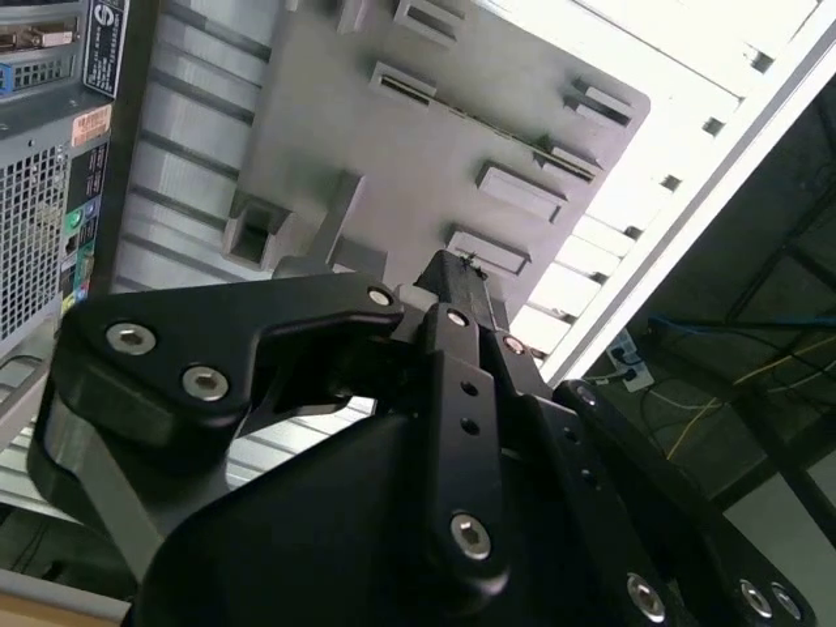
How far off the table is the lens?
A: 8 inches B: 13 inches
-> B
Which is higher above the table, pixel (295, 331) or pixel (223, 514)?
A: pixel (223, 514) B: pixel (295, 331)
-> A
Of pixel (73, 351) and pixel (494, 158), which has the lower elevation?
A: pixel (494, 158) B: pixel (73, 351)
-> A
